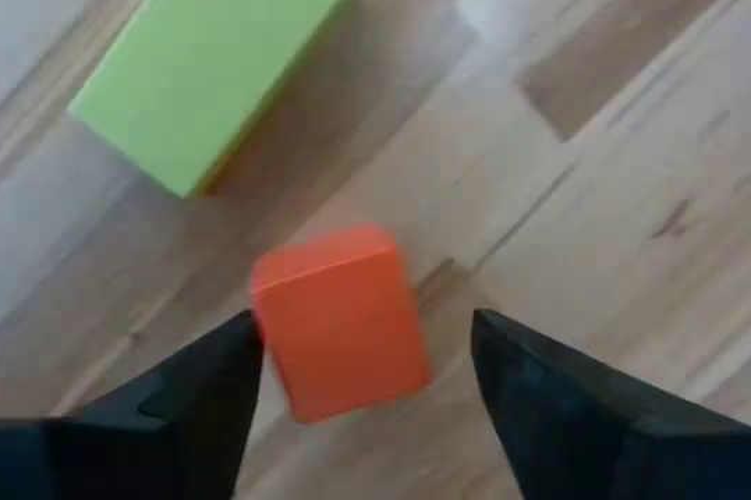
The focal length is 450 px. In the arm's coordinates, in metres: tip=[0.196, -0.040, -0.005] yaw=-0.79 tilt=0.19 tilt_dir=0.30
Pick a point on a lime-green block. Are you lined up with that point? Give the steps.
Lime-green block: at (197, 75)
Where the gripper would land: (373, 332)
Offset right in the image: about -0.037 m
Offset up in the image: about 0.056 m
Image right, in the arm's axes = (cos(yaw), sin(yaw)) = (cos(-0.79), sin(-0.79)) = (0.704, -0.710)
Image up, in the arm's axes = (-sin(yaw), cos(yaw)) = (0.710, 0.704)
Move = offset right * image right + offset up * image up = -0.037 * (0.704, -0.710) + 0.056 * (0.710, 0.704) = (0.014, 0.066) m
Goal = tip + move = (0.196, -0.040) + (0.014, 0.066) = (0.210, 0.026) m
Distance to move = sqrt(0.014^2 + 0.066^2) = 0.067 m
Lined up (within 0.02 m)? 0.067 >= 0.02, so no
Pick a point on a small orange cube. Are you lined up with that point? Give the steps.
Small orange cube: at (340, 322)
Where the gripper would land: (373, 332)
Offset right in the image: about -0.010 m
Offset up in the image: about 0.010 m
Image right, in the arm's axes = (cos(yaw), sin(yaw)) = (cos(-0.79), sin(-0.79)) = (0.704, -0.710)
Image up, in the arm's axes = (-sin(yaw), cos(yaw)) = (0.710, 0.704)
Move = offset right * image right + offset up * image up = -0.010 * (0.704, -0.710) + 0.010 * (0.710, 0.704) = (0.000, 0.014) m
Goal = tip + move = (0.196, -0.040) + (0.000, 0.014) = (0.196, -0.026) m
Distance to move = sqrt(0.000^2 + 0.014^2) = 0.014 m
Lined up (within 0.02 m)? 0.014 < 0.02, so yes
